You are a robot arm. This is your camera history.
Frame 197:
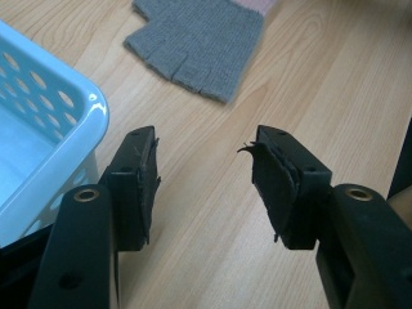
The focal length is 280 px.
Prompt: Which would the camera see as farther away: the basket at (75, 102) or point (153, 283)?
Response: point (153, 283)

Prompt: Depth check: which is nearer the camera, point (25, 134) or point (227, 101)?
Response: point (25, 134)

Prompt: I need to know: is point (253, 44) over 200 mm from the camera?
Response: yep

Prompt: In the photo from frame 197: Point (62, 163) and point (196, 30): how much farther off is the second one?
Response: about 149 mm

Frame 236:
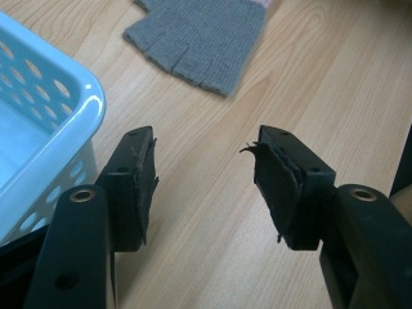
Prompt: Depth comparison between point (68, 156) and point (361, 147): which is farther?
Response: point (361, 147)

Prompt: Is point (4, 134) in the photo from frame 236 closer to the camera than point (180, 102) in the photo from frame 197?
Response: yep

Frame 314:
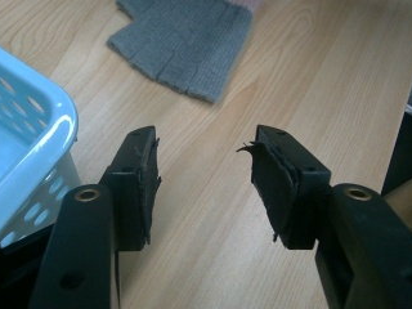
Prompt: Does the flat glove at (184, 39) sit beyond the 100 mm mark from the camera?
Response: yep

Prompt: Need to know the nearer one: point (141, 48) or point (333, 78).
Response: point (141, 48)

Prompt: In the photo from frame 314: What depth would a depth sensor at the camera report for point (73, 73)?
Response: about 193 mm

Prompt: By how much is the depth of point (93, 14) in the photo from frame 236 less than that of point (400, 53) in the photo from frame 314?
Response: 71 mm

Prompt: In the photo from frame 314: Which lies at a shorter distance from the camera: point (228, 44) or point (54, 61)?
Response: point (54, 61)

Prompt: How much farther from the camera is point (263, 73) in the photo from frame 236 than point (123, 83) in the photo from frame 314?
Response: 32 mm

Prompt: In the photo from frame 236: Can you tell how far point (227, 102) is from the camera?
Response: about 212 mm

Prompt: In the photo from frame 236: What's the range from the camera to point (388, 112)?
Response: about 247 mm

